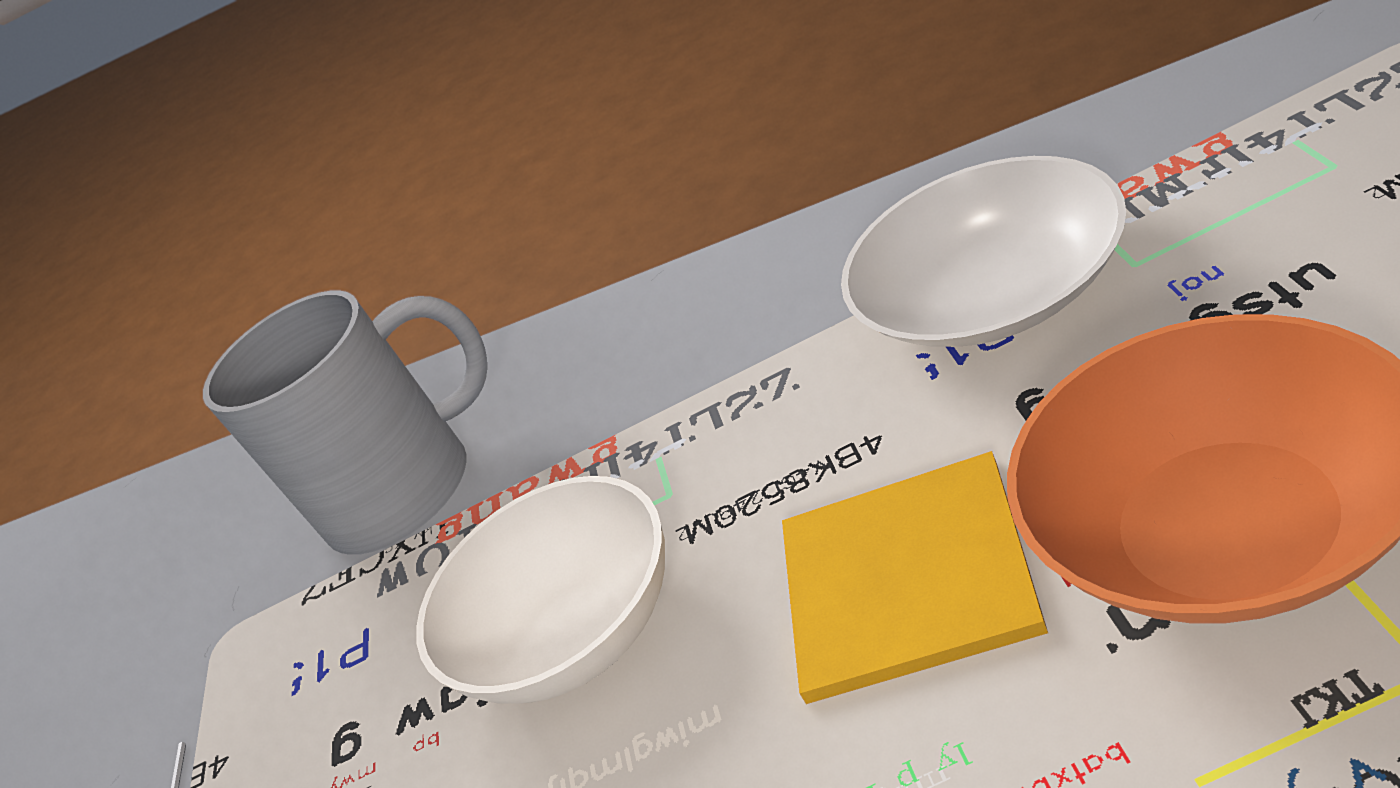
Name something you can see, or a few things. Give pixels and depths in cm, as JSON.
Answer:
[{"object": "bowl", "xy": [544, 592], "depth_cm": 51.6}, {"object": "mug", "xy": [347, 415], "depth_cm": 55.7}]

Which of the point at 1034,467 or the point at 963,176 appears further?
the point at 963,176

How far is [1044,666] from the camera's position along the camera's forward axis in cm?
39.8

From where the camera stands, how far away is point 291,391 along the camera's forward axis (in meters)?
0.54

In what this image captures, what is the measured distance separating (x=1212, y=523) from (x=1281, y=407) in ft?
0.15

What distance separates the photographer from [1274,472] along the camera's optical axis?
41.1 centimetres

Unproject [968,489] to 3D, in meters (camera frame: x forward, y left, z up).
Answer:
(0.458, -0.094, -0.034)

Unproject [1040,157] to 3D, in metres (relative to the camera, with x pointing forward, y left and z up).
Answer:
(0.557, -0.145, 0.101)

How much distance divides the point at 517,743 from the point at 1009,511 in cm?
19.2

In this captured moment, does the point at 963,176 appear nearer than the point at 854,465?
No

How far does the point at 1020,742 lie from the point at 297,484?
0.34 m

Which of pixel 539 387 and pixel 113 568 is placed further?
pixel 113 568

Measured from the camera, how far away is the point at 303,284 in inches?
104.37

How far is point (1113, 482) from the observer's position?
43.0 centimetres

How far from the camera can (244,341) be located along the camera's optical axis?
598mm

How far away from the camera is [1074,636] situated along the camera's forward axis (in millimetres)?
402

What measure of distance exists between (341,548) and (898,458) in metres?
0.27

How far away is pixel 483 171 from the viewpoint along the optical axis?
2694 mm
